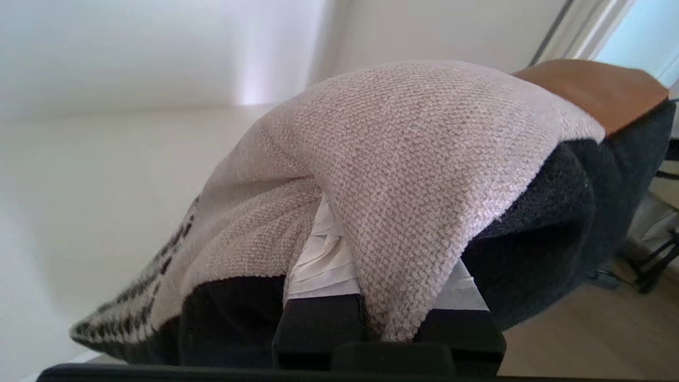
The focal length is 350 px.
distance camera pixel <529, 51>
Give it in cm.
55.8 cm
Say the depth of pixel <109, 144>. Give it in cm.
62.1 cm
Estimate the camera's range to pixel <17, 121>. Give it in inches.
22.4 in
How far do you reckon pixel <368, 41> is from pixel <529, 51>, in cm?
41.7 cm
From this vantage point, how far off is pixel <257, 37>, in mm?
726 mm
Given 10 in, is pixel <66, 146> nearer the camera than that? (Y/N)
N
